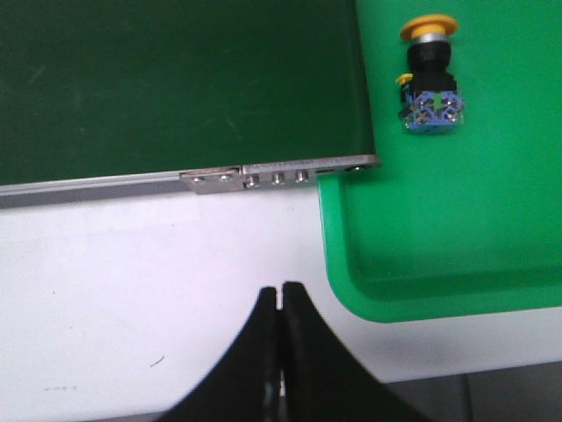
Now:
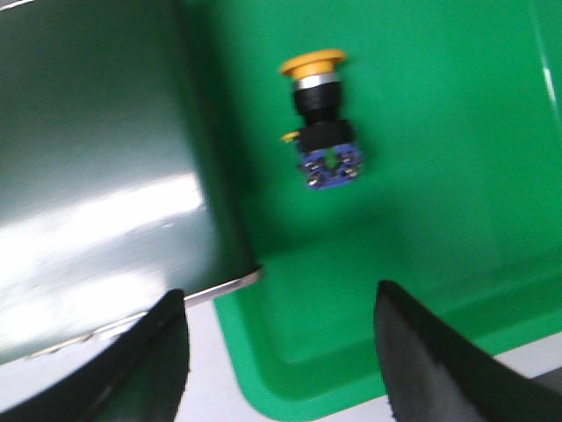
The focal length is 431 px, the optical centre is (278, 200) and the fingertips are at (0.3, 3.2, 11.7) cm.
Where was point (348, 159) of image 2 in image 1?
[452, 106]
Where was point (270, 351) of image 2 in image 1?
[357, 260]
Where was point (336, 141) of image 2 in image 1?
[444, 87]
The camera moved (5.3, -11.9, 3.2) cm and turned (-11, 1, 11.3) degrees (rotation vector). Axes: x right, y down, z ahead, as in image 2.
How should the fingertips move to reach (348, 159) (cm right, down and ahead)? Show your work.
Match in image 1: (452, 106)
Lens distortion: small
Without the rotation = (452, 106) rotated by (11, -1, -11.3) degrees = (424, -19)
Shift in y = -19 - 159 = -178 px
Pixels from centre = -19 - 200 = -219 px
Depth = (focal length * move down - pixels from centre * move ahead) / shift = (431 * (-11.9) - (-219) * 3.2) / (-178) = (-5128.9 - (-700.8)) / (-178) = -4428.1 / (-178) = 24.9 cm
Right of the camera = (x - centre x) * depth / focal length = (348 - 278) * 24.9 / 431 = 4.0 cm
Down from the camera = (y - centre y) * depth / focal length = (159 - 200) * 24.9 / 431 = -2.4 cm
From the fingertips = (right, down, depth) - fingertips = (4.0, -2.4, 24.9) - (0.3, 3.2, 11.7) = (3.7, -5.6, 13.2) cm
Between the fingers? no
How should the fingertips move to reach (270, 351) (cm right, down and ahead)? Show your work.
Match in image 1: (357, 260)
Lens distortion: small
Without the rotation = (357, 260) rotated by (11, -1, -11.3) degrees = (351, 162)
Shift in y = 162 - 351 = -189 px
Pixels from centre = 162 - 200 = -38 px
Depth = (focal length * move down - pixels from centre * move ahead) / shift = (431 * (-11.9) - (-38) * 3.2) / (-189) = (-5128.9 - (-121.6)) / (-189) = -5007.3 / (-189) = 26.5 cm
Right of the camera = (x - centre x) * depth / focal length = (270 - 278) * 26.5 / 431 = -0.5 cm
Down from the camera = (y - centre y) * depth / focal length = (351 - 200) * 26.5 / 431 = 9.3 cm
From the fingertips = (right, down, depth) - fingertips = (-0.5, 9.3, 26.5) - (0.3, 3.2, 11.7) = (-0.8, 6.1, 14.8) cm
Between the fingers? no
